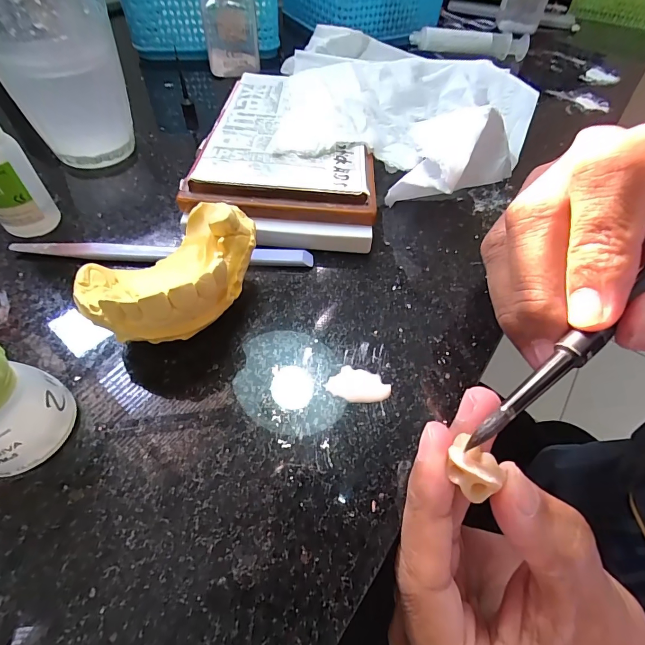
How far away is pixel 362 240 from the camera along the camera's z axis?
182 millimetres

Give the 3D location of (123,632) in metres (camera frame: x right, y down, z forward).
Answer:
(-0.052, 0.081, 0.097)

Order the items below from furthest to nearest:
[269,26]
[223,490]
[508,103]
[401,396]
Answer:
[269,26], [508,103], [401,396], [223,490]

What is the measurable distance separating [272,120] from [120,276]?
13.5 centimetres

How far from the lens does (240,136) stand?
0.681 ft

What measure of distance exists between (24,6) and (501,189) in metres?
0.253

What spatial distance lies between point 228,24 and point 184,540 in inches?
14.47

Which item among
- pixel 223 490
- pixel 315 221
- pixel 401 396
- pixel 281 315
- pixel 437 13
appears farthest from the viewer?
pixel 437 13

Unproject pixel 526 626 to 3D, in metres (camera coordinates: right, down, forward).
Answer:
(0.065, 0.096, 0.118)

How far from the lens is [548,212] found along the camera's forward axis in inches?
4.40

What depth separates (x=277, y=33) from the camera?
1.118ft

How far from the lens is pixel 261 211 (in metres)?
0.182

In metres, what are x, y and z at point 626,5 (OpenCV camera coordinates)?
(0.404, -0.420, 0.495)

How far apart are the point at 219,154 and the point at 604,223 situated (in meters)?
0.174

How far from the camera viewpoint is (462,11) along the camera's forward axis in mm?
458

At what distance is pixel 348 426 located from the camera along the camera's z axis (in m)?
0.135

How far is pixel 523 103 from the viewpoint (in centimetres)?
25.3

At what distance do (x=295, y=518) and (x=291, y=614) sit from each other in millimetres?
23

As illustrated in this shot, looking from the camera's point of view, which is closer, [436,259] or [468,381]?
[468,381]

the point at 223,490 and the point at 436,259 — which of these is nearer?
the point at 223,490

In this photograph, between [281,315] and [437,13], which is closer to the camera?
[281,315]

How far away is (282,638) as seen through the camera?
0.098 metres

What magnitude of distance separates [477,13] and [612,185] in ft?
1.652
